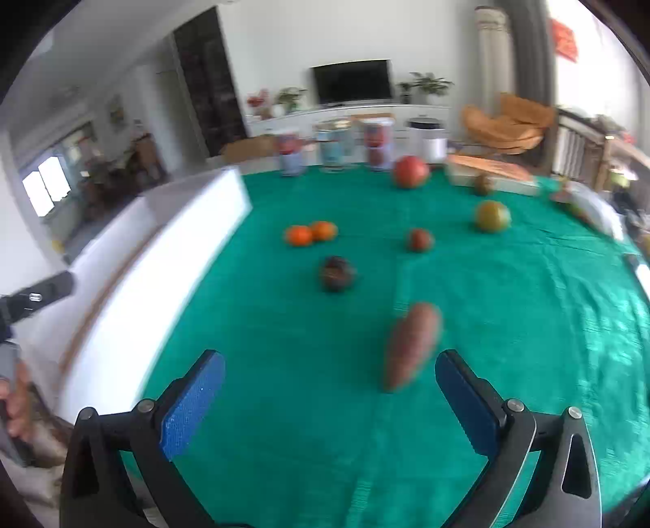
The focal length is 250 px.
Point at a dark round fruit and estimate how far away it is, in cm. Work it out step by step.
Pixel: (337, 273)
Opposite edges: (323, 262), (348, 287)
Size in pixels = √((348 − 323)² + (287 − 262)²) = 35 px
Physical size ≈ 3.9 cm
Depth = focal length × physical size ÷ size in pixels = 250 × 3.9 ÷ 35 = 27.9 cm
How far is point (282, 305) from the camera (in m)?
0.275
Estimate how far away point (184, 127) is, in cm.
322.8
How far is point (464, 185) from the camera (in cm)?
42.2
